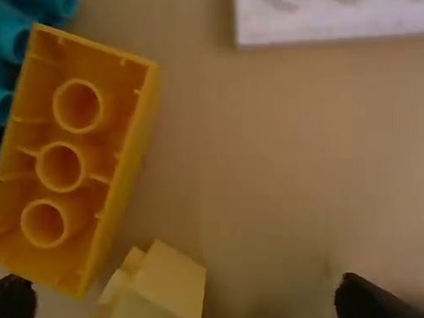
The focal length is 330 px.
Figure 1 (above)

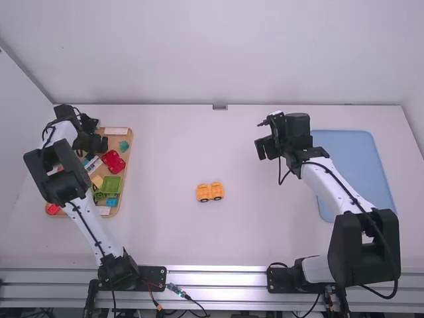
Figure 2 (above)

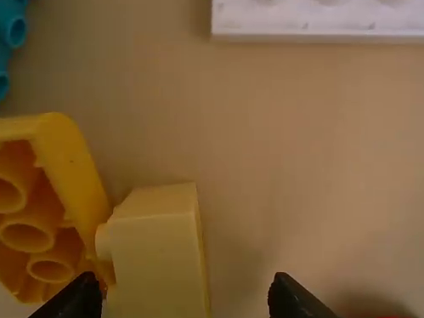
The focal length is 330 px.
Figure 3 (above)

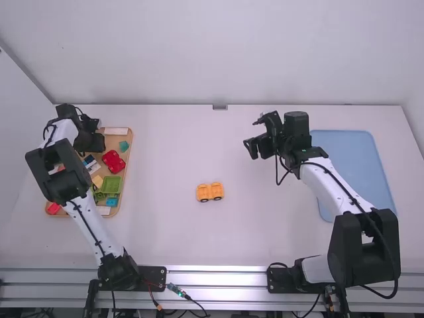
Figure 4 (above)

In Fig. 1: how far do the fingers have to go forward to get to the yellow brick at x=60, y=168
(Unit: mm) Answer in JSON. {"value_mm": 9}
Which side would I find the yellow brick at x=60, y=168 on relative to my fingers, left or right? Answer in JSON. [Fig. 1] {"value": "left"}
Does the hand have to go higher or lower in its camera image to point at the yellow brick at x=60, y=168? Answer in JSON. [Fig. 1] {"value": "up"}
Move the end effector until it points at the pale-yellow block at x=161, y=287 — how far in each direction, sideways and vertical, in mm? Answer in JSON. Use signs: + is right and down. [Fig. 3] {"right_mm": -5, "down_mm": -12}
